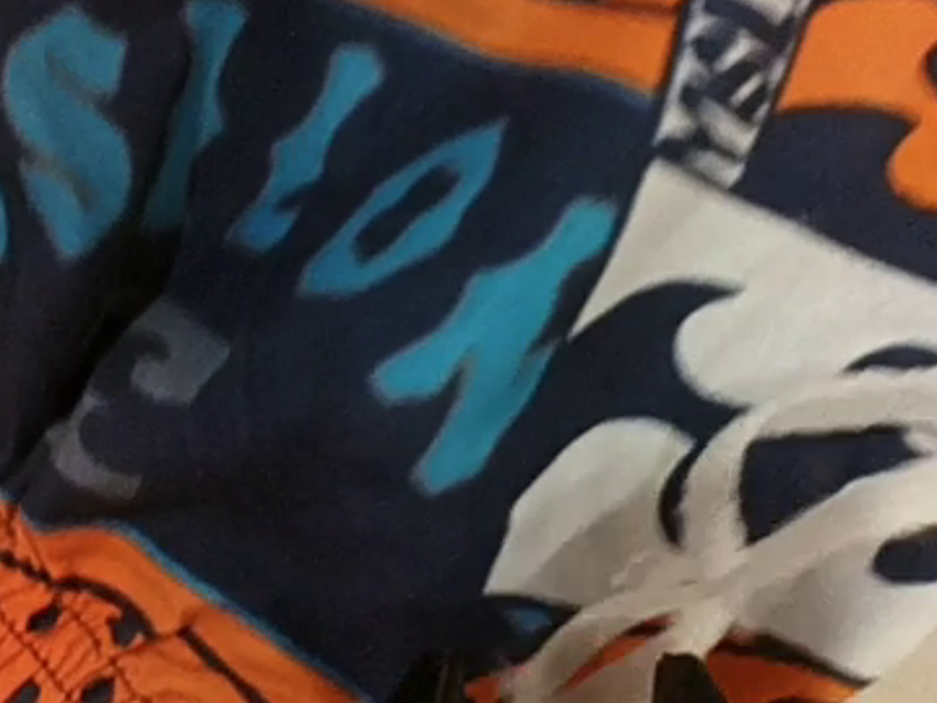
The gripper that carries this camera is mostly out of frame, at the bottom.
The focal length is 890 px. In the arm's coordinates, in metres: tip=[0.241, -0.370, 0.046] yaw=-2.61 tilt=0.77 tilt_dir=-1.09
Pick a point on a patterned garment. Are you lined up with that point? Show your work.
Patterned garment: pixel (485, 144)
Where the gripper would land if lowered vertically: (554, 681)
Offset right in the image ≈ -0.009 m
Offset up in the image ≈ 0.061 m
Image right, in the arm's axes = (cos(yaw), sin(yaw)) = (cos(-2.61), sin(-2.61)) = (-0.862, -0.507)
Image up, in the arm's axes = (-sin(yaw), cos(yaw)) = (0.507, -0.862)
Move = offset right * image right + offset up * image up = -0.009 * (-0.862, -0.507) + 0.061 * (0.507, -0.862) = (0.039, -0.048) m
Goal = tip + move = (0.241, -0.370) + (0.039, -0.048) = (0.280, -0.418) m
Distance to move = sqrt(0.039^2 + (-0.048)^2) = 0.062 m
Lined up (within 0.02 m)? 0.062 >= 0.02, so no
